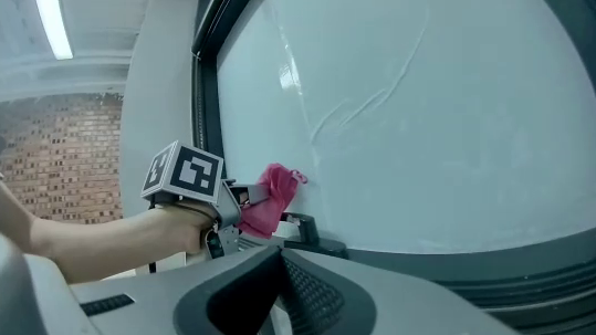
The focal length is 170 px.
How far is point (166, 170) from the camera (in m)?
0.158
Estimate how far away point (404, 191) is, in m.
0.174
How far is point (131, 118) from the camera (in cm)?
48.2
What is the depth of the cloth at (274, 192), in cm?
30.4
